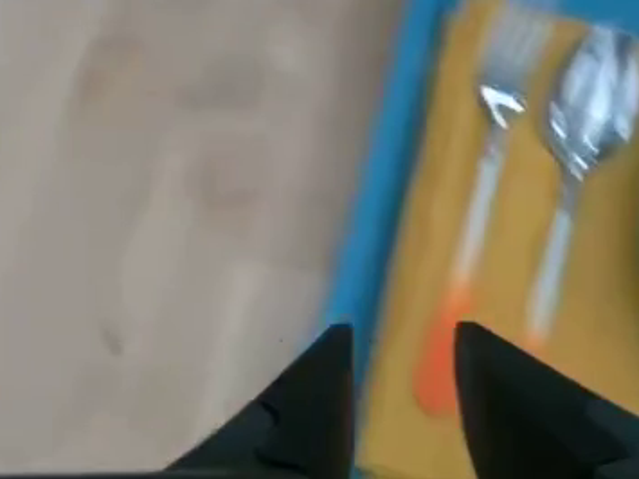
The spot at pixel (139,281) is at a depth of 240mm.
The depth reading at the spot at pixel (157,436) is 221mm.
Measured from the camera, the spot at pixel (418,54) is 257mm away.
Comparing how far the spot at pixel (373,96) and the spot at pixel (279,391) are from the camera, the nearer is the spot at pixel (279,391).
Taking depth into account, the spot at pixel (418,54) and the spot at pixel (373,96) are 30mm apart.
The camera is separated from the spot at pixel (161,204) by 252mm.
